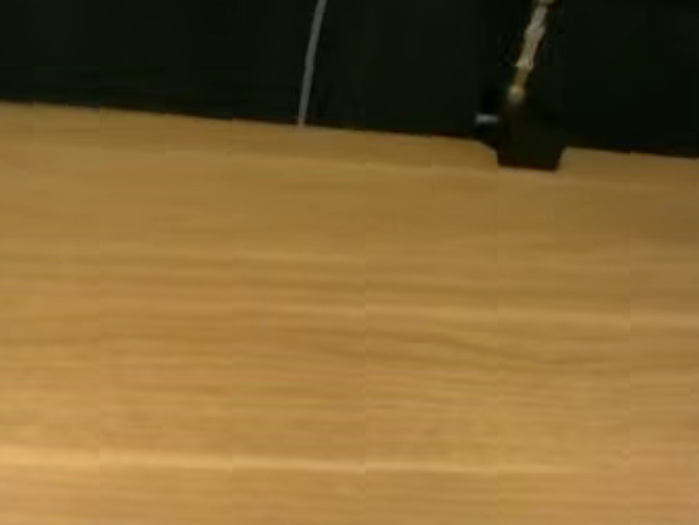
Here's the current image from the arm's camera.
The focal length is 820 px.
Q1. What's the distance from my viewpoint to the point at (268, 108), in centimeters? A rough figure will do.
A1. Measured from the camera, the point at (268, 108) is 67 centimetres away.

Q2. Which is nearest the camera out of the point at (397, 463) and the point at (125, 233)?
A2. Of the two, the point at (397, 463) and the point at (125, 233), the one nearest the camera is the point at (397, 463).

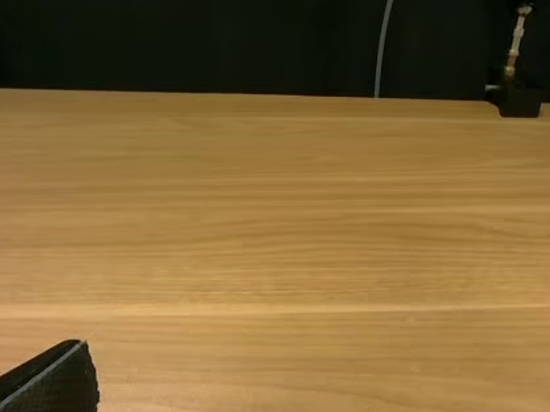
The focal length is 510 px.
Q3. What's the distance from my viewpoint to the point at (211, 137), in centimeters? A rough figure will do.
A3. Measured from the camera, the point at (211, 137) is 51 centimetres away.

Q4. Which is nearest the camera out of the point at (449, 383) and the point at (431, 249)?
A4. Of the two, the point at (449, 383) and the point at (431, 249), the one nearest the camera is the point at (449, 383).

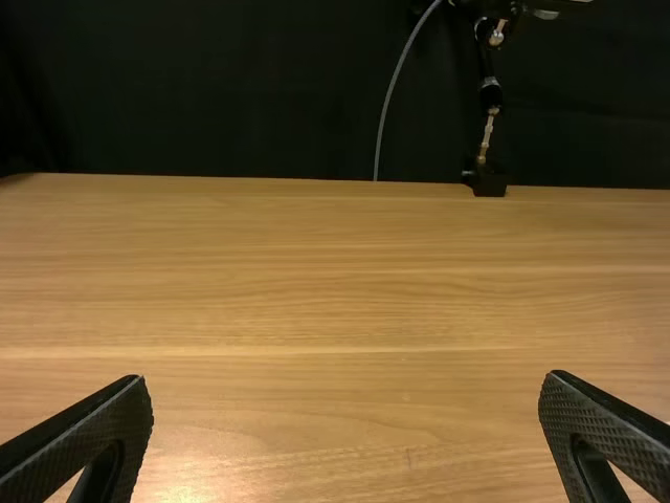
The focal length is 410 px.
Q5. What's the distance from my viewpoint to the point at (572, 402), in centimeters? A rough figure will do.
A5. Measured from the camera, the point at (572, 402) is 7 centimetres away.

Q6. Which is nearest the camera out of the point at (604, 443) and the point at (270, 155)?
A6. Of the two, the point at (604, 443) and the point at (270, 155), the one nearest the camera is the point at (604, 443).

